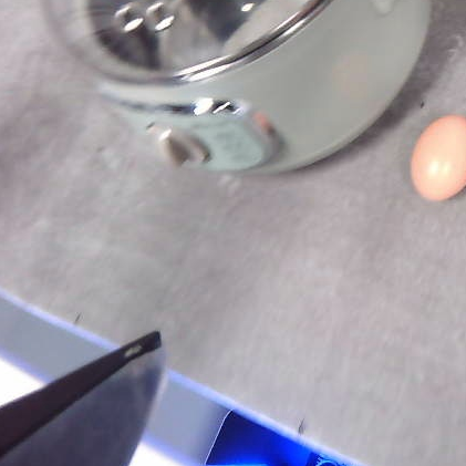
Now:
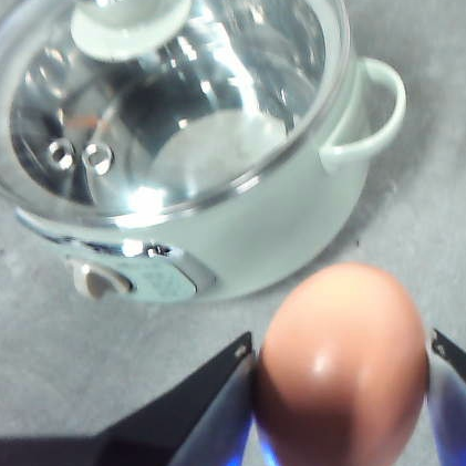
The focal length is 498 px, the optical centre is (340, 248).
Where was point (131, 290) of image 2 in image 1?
[208, 158]
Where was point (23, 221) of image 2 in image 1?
[107, 96]
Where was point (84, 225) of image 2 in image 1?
[156, 82]
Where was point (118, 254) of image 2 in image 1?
[191, 113]
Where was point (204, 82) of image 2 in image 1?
out of view
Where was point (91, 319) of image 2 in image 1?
[180, 200]
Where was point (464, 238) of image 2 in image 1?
out of view
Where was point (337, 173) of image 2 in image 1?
[391, 15]
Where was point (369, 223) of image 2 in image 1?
[433, 82]
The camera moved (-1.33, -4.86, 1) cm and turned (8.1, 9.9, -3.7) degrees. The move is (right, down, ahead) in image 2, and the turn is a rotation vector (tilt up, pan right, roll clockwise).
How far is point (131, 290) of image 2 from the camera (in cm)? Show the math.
In image 1: (208, 158)
Lens distortion: small
Without the rotation = (208, 158) rotated by (-8.1, -9.9, 3.7) degrees = (118, 215)
Parallax in y = 215 - 290 = -75 px
Pixels from centre = 215 - 248 = -33 px
Depth = (focal length * move down - pixels from centre * move ahead) / parallax = (498 * (-4.86) - (-33) * 1) / (-75) = (-2420.28 - (-33)) / (-75) = -2387.28 / (-75) = 31.8 cm
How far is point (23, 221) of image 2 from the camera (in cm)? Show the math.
In image 1: (107, 96)
Lens distortion: small
Without the rotation = (107, 96) rotated by (-8.1, -9.9, 3.7) degrees = (12, 141)
Parallax in y = 141 - 221 = -80 px
Pixels from centre = 141 - 248 = -107 px
Depth = (focal length * move down - pixels from centre * move ahead) / parallax = (498 * (-4.86) - (-107) * 1) / (-80) = (-2420.28 - (-107)) / (-80) = -2313.28 / (-80) = 28.9 cm
